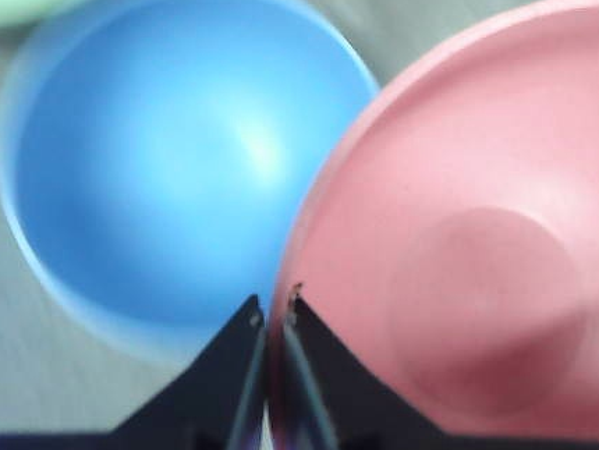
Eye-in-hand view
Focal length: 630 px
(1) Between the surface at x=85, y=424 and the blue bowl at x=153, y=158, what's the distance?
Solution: 4.9 in.
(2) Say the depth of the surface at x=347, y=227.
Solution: 6.1 in.
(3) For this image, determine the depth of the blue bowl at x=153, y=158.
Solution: 11.5 in.
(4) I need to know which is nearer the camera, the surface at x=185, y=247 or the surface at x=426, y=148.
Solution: The surface at x=426, y=148.
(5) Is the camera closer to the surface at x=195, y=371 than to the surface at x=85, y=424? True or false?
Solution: True.
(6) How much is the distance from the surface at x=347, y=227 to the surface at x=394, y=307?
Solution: 1.2 in.
